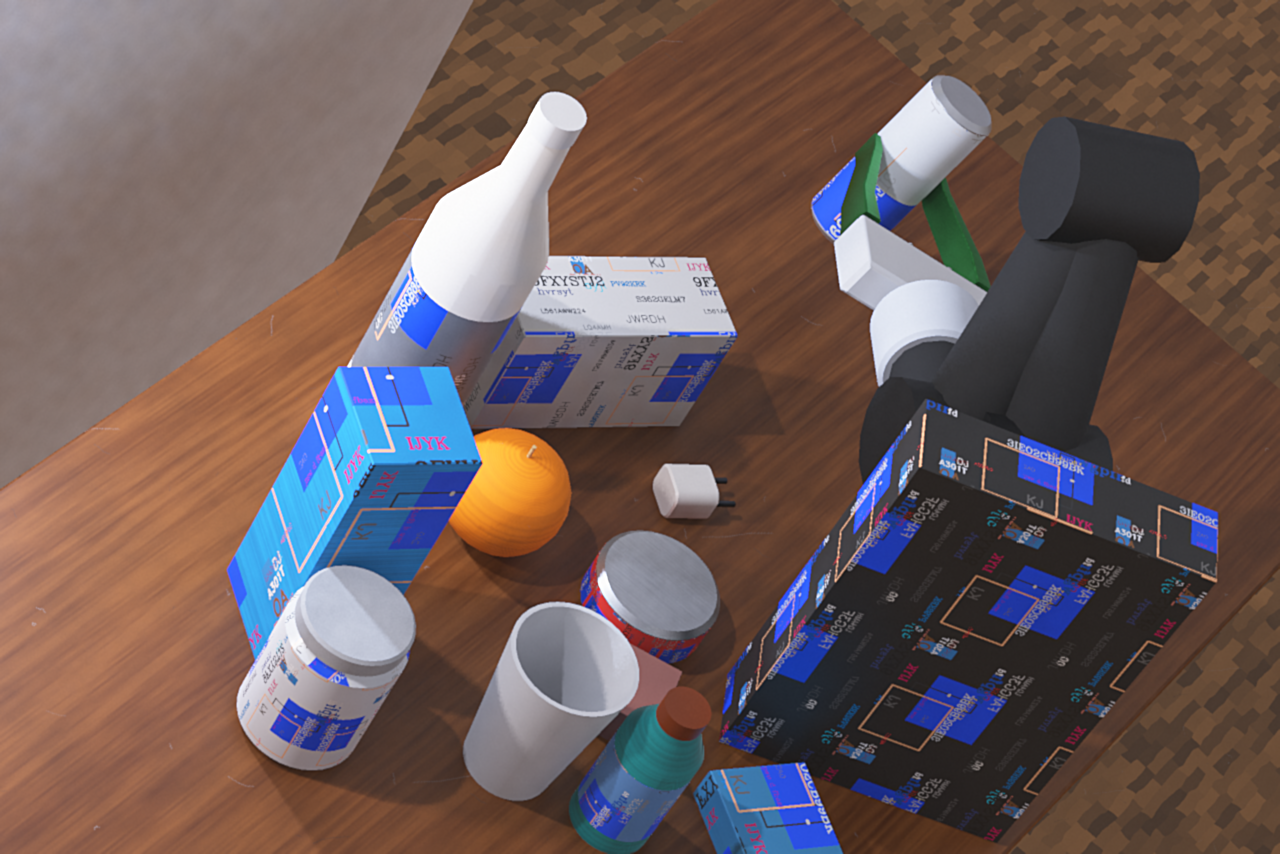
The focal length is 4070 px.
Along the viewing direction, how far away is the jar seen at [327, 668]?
2.33 m.
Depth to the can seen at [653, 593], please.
2.56 m.
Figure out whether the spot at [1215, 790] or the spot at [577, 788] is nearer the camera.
The spot at [577, 788].
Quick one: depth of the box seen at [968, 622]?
2.44 m.
